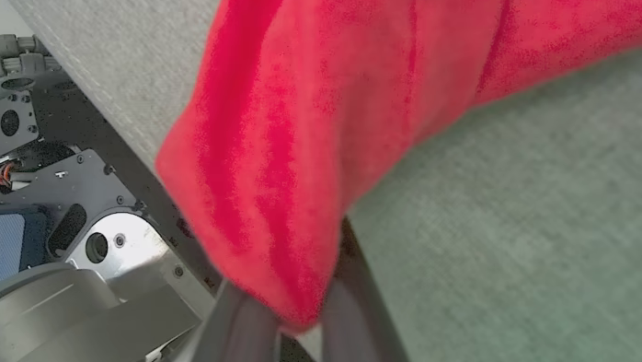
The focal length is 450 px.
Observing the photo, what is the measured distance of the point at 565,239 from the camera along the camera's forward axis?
0.096 metres

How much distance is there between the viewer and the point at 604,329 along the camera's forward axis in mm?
95

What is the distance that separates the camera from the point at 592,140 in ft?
0.300

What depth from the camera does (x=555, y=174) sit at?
0.313 ft

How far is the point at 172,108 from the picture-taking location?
5.23 inches

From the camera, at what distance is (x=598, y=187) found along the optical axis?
92 millimetres

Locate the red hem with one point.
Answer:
[354,65]

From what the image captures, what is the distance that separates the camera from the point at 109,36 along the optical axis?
0.140 metres
